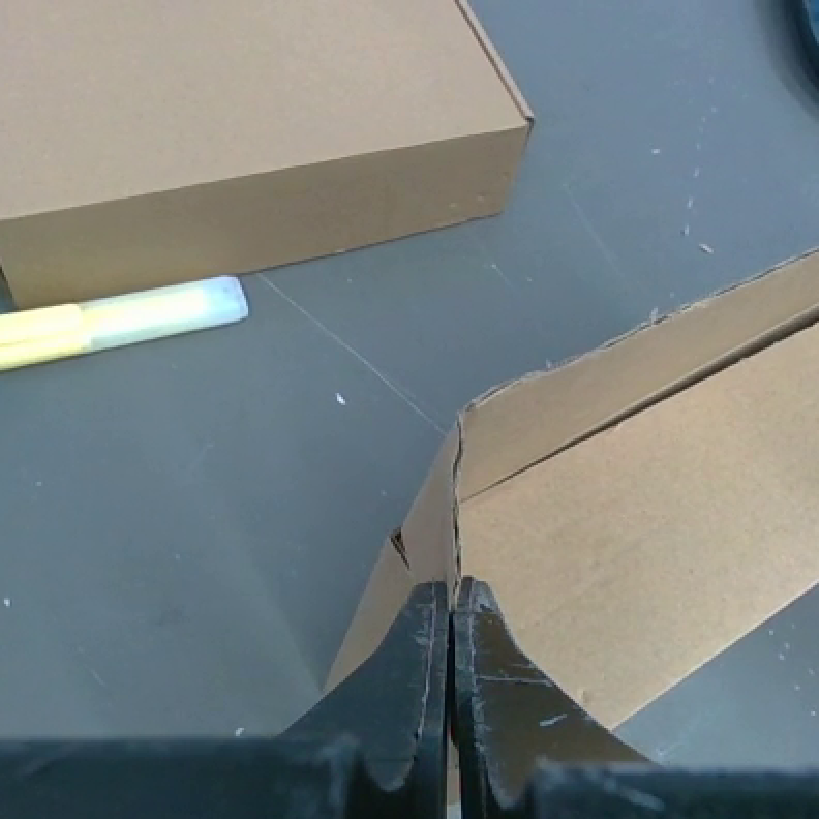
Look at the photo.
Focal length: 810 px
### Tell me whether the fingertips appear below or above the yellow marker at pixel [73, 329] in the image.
Below

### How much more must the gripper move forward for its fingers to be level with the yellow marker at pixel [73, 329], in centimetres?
20.2 centimetres

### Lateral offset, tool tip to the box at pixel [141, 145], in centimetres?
Left by 13.5 centimetres

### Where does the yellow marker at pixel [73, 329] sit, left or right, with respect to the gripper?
Left

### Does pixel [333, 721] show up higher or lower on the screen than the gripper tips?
Lower

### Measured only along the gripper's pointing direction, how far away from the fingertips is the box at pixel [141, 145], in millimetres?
254 millimetres

